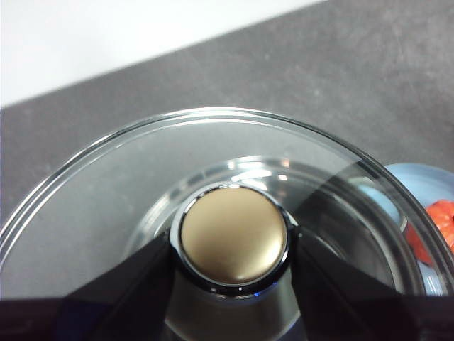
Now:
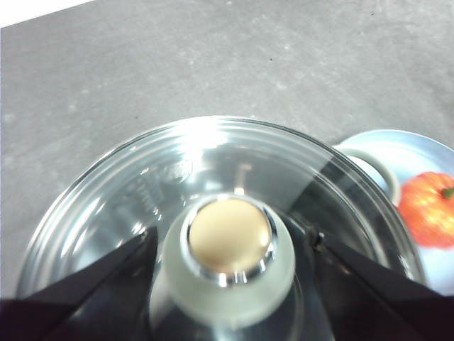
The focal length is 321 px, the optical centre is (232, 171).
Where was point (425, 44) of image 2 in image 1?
[444, 87]
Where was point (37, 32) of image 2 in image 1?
[110, 84]
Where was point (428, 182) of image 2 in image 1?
[442, 209]
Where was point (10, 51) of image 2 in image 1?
[89, 100]
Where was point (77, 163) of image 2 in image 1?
[143, 190]
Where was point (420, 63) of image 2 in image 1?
[439, 105]
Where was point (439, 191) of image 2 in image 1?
[451, 217]
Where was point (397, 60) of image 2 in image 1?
[418, 103]
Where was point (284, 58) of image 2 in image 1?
[315, 102]
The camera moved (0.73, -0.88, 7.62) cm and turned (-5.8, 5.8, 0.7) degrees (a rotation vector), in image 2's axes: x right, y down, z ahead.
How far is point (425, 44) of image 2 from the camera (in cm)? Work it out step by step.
Match in image 1: (444, 87)
Lens distortion: small
With the camera's turn undone = (444, 87) rotated by (5.8, -5.8, -0.7) degrees = (405, 55)
Disparity in x = 405 - 425 = -20 px
Pixels from centre = 405 - 232 = 173 px
Depth = (focal length × move right - pixels from centre × move ahead) / disparity = (321 × 0.73 - 173 × 7.62) / (-20) = (234.33 - 1318.26) / (-20) = -1083.93 / (-20) = 54.2 cm
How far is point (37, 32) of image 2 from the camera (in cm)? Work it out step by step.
Match in image 1: (110, 84)
Lens distortion: small
With the camera's turn undone = (110, 84) rotated by (5.8, -5.8, -0.7) degrees = (65, 45)
Disparity in x = 65 - 37 = 28 px
Pixels from centre = 65 - 232 = -167 px
Depth = (focal length × move right - pixels from centre × move ahead) / disparity = (321 × 0.73 - (-167) × 7.62) / 28 = (234.33 - (-1272.54)) / 28 = 1506.87 / 28 = 53.8 cm
